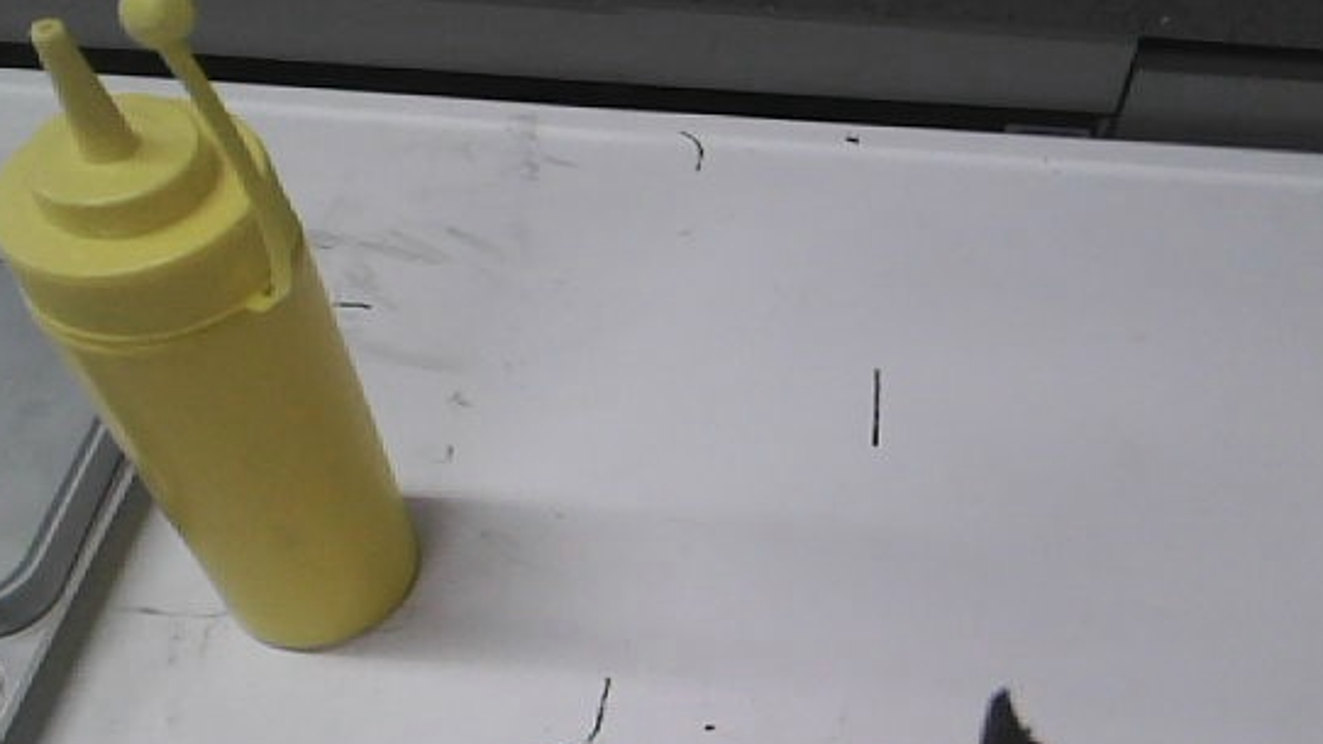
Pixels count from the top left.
What's the minimum gripper opening that fits around the bottle? (in centimetres) Round it.
Answer:
6 centimetres
